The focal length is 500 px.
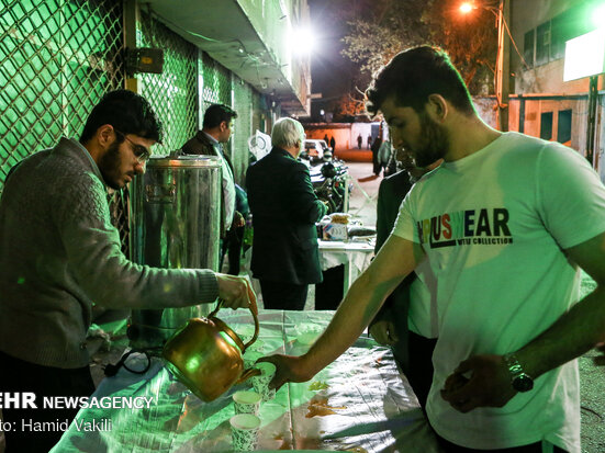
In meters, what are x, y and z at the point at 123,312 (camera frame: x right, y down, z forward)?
(-1.19, 0.57, 3.25)

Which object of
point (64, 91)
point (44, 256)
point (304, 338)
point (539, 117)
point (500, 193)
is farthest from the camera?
point (539, 117)

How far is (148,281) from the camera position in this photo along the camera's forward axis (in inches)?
75.1

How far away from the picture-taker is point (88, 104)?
14.2 ft

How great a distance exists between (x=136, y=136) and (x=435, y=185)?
1299 mm

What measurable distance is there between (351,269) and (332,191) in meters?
2.57

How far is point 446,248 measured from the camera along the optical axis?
62.7 inches

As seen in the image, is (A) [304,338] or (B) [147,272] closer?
(B) [147,272]

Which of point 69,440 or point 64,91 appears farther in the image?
point 64,91

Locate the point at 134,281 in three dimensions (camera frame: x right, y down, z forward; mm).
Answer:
(-639, 209, 1864)

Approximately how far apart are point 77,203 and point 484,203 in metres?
1.42

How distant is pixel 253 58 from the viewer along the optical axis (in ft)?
29.1

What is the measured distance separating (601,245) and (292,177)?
3.11m

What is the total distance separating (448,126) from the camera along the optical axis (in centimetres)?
167

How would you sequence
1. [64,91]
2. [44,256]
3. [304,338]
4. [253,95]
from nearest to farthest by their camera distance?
[44,256] → [304,338] → [64,91] → [253,95]

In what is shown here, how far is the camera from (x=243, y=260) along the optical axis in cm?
783

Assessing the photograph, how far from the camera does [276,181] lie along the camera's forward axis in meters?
4.28

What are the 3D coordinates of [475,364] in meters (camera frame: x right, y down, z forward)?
(0.48, 0.38, 1.38)

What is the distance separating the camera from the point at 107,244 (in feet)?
6.00

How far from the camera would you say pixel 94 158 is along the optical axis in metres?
2.15

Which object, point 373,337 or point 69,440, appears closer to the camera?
point 69,440

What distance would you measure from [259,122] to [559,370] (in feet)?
49.8

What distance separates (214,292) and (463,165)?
1.08 metres
